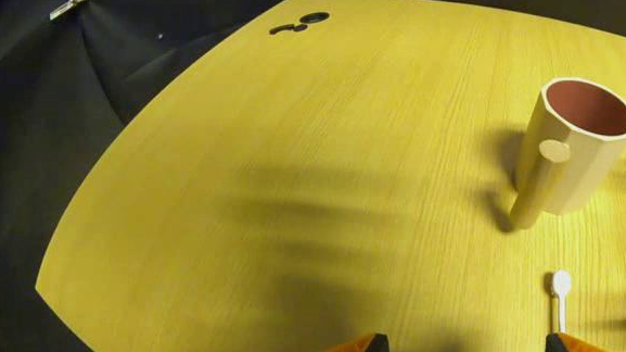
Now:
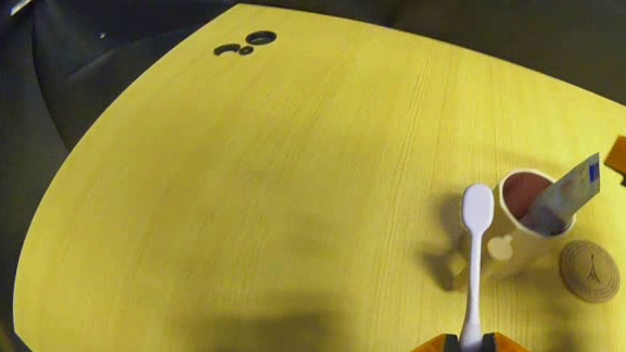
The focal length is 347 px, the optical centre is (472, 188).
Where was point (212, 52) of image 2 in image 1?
[265, 34]
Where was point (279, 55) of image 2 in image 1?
[331, 31]
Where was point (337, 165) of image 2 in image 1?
[387, 108]
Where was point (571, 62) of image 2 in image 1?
[624, 15]
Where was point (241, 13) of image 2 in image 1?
[294, 3]
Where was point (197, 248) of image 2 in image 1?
[237, 186]
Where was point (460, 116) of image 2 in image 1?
[515, 65]
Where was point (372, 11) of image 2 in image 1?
out of view
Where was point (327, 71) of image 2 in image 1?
[378, 37]
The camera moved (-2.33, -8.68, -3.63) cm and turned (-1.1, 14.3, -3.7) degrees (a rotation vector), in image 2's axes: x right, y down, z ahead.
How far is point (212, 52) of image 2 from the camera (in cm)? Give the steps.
Match in image 1: (265, 34)
Lens distortion: too large to triangulate
Depth: about 39.6 cm
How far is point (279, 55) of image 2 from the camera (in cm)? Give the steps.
Match in image 1: (331, 31)
Lens distortion: too large to triangulate
Depth: about 44.1 cm
